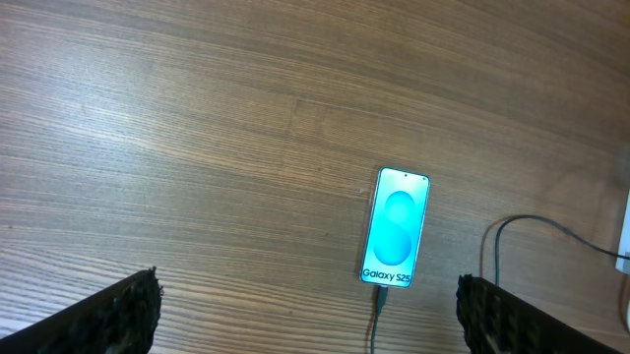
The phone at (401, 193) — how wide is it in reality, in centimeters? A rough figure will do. 7
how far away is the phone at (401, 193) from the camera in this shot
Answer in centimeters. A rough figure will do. 40
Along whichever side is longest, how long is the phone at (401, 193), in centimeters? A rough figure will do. 15
